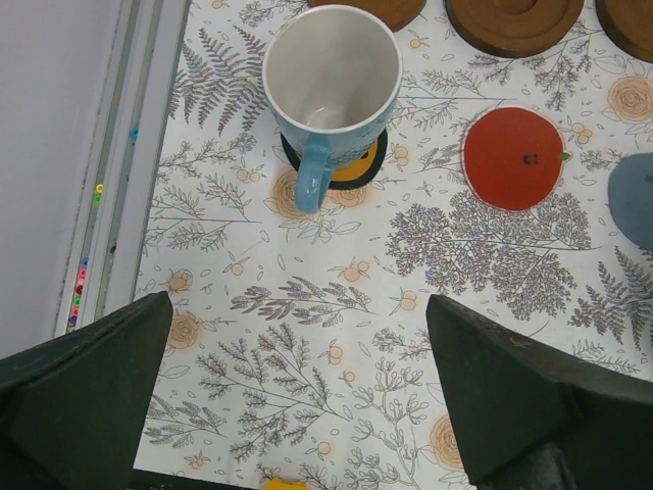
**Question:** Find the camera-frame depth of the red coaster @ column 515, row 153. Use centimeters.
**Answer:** Roughly 34.7 cm

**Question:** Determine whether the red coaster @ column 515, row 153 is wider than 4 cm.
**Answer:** Yes

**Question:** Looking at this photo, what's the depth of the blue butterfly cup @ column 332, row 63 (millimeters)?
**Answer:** Roughly 311 mm

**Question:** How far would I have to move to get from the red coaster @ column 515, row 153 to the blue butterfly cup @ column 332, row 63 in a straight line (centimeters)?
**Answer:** Roughly 16.3 cm

